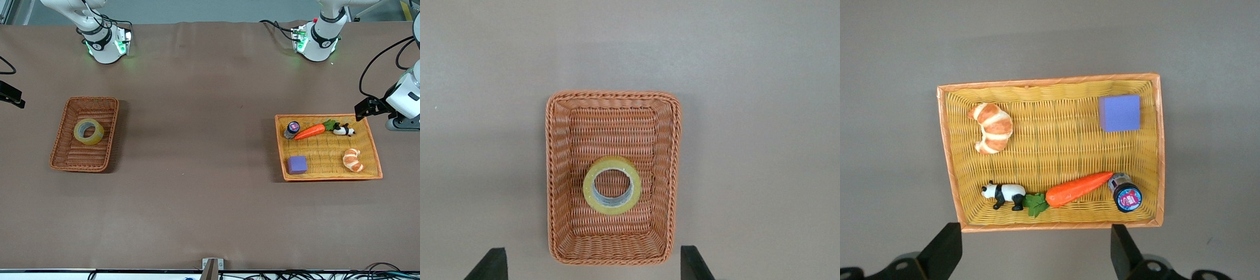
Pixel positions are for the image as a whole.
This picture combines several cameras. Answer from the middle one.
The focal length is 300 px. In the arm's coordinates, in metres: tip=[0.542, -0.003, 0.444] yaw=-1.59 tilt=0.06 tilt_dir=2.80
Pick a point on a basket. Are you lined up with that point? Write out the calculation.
Basket: pixel (554, 173)
Going straight down, the gripper lands at: (609, 137)
Gap right in the picture ≈ -0.107 m
Gap up in the picture ≈ -0.061 m
Picture right, in the arm's axes = (cos(yaw), sin(yaw)) = (cos(-1.59), sin(-1.59)) = (-0.019, -1.000)
Picture up, in the arm's axes = (-sin(yaw), cos(yaw)) = (1.000, -0.019)
Move = gap right × picture right + gap up × picture up = -0.107 × (-0.019, -1.000) + (-0.061) × (1.000, -0.019) = (-0.059, 0.108) m
Target = tip + move = (0.542, -0.003) + (-0.059, 0.108) = (0.483, 0.105) m
Distance to move = √((-0.059)² + 0.108²) = 0.123 m
Lined up (within 0.02 m)? 0.123 ≥ 0.02, so no
